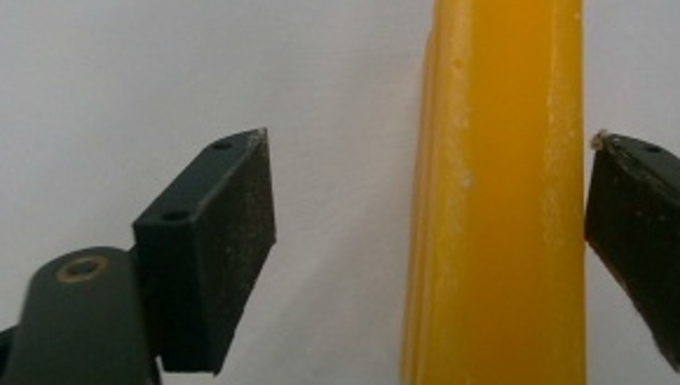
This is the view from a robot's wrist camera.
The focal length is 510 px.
I want to know how far the block at pixel column 500, row 188 is from the camera. [inches] Use a full sentence. Answer: From the viewpoint of this photo, the block at pixel column 500, row 188 is 3.7 inches away.
What's the distance to the surface at column 245, row 224 from the camera position in inches? Use a full sentence. Answer: The camera is separated from the surface at column 245, row 224 by 3.8 inches.
is the surface at column 139, row 24 closer than 3.3 inches to the camera
Return a boolean. Answer: False
does the surface at column 62, row 66 sit further than 3 inches away from the lens
Return a boolean. Answer: True
I want to know how far the surface at column 519, row 8 is from the camera. [inches] Use a full sentence. Answer: The surface at column 519, row 8 is at a depth of 4.0 inches.
